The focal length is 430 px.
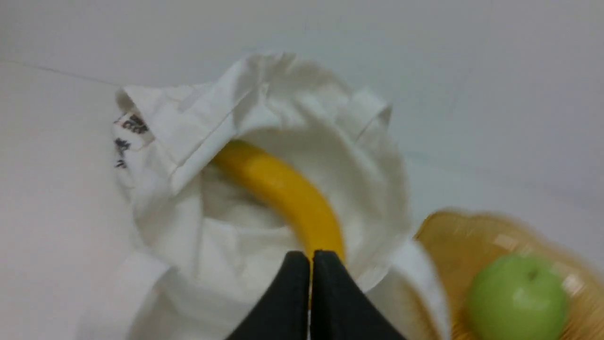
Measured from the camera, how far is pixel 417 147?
0.640 metres

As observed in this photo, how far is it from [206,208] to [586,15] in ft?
1.730

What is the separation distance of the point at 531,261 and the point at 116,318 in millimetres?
323

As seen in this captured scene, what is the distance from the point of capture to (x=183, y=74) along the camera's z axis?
570 mm

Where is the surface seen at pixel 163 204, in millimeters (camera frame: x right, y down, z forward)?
(-100, 21, 303)

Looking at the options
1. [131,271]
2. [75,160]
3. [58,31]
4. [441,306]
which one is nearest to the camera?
[131,271]

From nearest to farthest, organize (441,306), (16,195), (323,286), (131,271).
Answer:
(323,286), (131,271), (441,306), (16,195)

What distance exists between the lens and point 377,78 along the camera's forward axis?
580 millimetres

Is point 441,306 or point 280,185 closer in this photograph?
point 441,306

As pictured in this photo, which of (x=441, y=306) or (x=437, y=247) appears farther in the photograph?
(x=437, y=247)

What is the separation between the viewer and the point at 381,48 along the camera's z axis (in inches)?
21.99

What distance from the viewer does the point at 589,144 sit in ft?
2.119

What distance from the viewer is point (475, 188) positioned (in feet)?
2.101

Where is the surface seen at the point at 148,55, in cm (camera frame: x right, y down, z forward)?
(-20.0, -15.6, 55.3)

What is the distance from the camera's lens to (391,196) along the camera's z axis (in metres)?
0.341

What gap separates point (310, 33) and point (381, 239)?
11.99 inches

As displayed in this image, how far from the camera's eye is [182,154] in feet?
1.012

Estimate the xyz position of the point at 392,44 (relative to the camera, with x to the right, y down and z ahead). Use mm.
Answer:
(116, -170, 556)

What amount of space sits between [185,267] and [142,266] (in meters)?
0.073

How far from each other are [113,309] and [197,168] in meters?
0.119

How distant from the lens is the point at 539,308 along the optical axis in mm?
337

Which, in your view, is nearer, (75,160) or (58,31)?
(75,160)

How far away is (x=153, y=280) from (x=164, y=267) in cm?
1.1
